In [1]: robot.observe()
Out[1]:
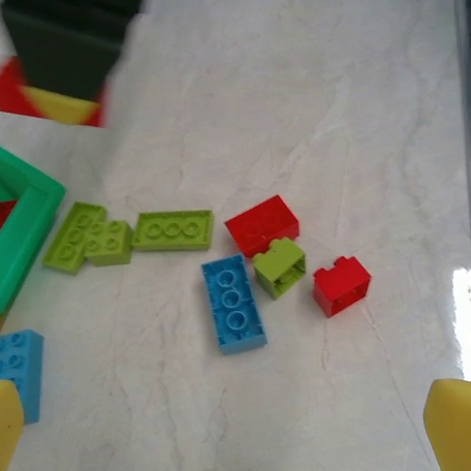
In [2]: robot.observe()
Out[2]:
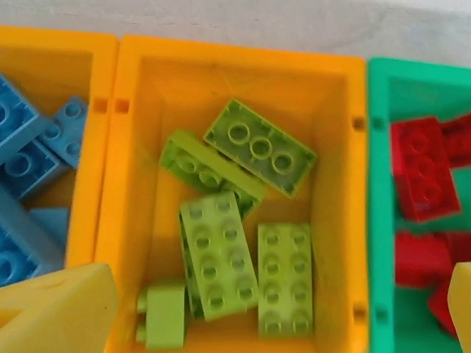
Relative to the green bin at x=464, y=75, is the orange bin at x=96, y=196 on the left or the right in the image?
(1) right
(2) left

2

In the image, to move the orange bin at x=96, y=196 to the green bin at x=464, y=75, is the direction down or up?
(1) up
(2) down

1

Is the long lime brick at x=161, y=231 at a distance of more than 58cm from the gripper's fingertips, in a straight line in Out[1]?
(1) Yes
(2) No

2

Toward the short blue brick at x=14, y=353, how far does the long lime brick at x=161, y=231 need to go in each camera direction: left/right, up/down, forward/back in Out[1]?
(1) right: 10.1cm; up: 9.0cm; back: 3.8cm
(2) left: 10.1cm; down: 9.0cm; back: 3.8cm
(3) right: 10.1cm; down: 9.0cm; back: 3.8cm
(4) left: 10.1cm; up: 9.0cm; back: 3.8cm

2

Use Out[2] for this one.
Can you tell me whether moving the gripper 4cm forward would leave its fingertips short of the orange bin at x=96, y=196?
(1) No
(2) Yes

2

